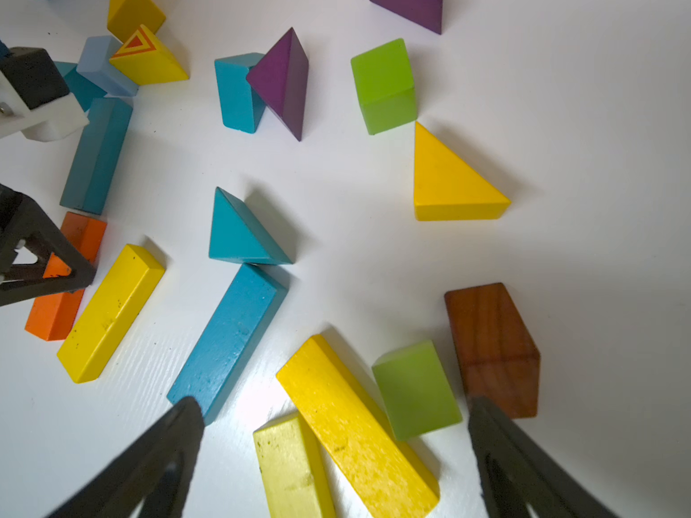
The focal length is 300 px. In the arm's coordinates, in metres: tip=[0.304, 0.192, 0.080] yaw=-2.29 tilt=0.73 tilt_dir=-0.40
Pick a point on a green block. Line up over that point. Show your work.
Green block: pixel (415, 391)
Where the gripper would land: (365, 377)
Gap right in the picture ≈ 0.026 m
Gap up in the picture ≈ 0.000 m
Picture right, in the arm's axes = (cos(yaw), sin(yaw)) = (cos(-2.29), sin(-2.29)) = (-0.659, -0.752)
Picture up, in the arm's axes = (-sin(yaw), cos(yaw)) = (0.752, -0.659)
Move = gap right * picture right + gap up * picture up = 0.026 * (-0.659, -0.752) + 0.000 * (0.752, -0.659) = (-0.017, -0.020) m
New position = tip + move = (0.304, 0.192) + (-0.017, -0.020) = (0.287, 0.172) m
Distance to move = sqrt((-0.017)^2 + (-0.020)^2) = 0.026 m
Lined up before the move (within 0.02 m)? 0.026 >= 0.02, so no
